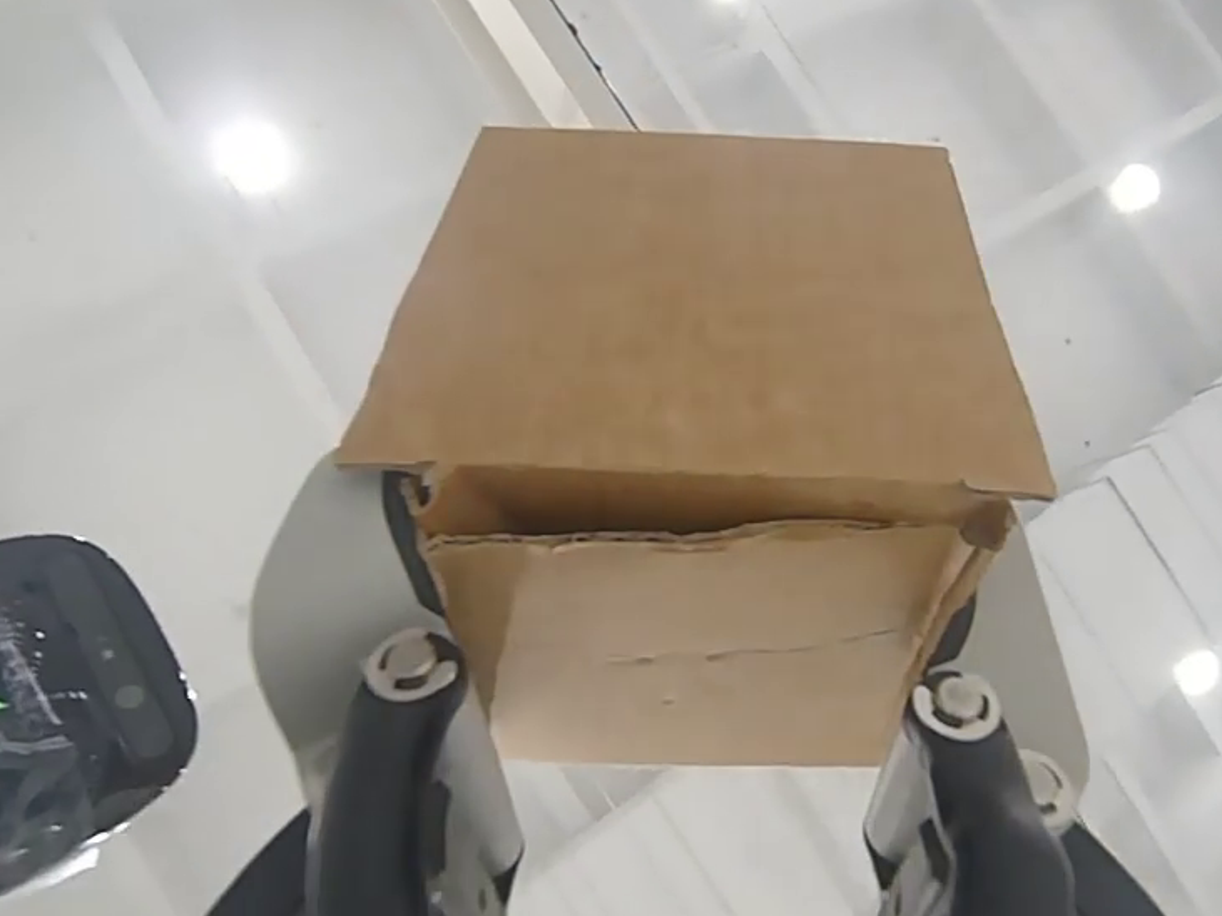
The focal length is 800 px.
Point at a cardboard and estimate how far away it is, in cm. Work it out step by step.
Pixel: (704, 400)
Edge pixels: (345, 438), (1045, 461)
Span in the image = √((1045 − 345)² + (461 − 438)²) = 700 px
Actual span ≈ 8.6 cm
Depth = focal length × actual span ÷ span in the image = 800 × 8.6 ÷ 700 = 9.8 cm
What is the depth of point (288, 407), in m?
5.083
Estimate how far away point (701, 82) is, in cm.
606.0
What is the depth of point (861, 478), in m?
0.096
